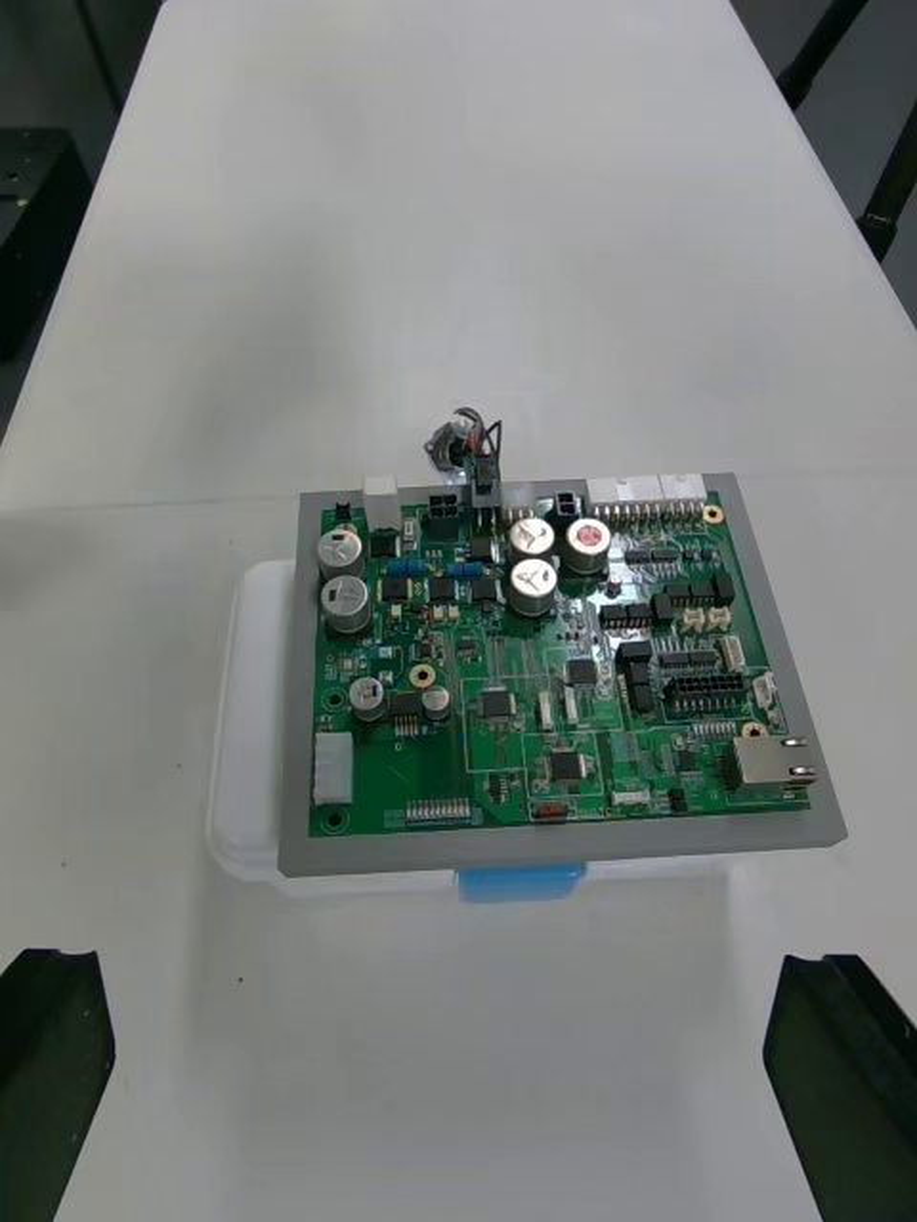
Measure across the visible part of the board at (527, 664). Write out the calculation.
True size ≈ 16.8 cm
Endpoints: (316, 672), (764, 656)
Size in pixels = √((764 − 316)² + (672 − 656)²) = 448 px
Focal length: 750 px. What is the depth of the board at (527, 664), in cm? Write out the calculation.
Distance from the camera = focal length × true size ÷ size in pixels = 750 × 16.8 ÷ 448 = 28.1 cm
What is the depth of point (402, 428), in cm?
54.1
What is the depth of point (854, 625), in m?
0.453
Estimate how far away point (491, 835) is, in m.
0.251
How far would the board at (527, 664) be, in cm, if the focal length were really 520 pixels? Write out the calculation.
Distance from the camera = focal length × true size ÷ size in pixels = 520 × 16.8 ÷ 448 = 19.5 cm
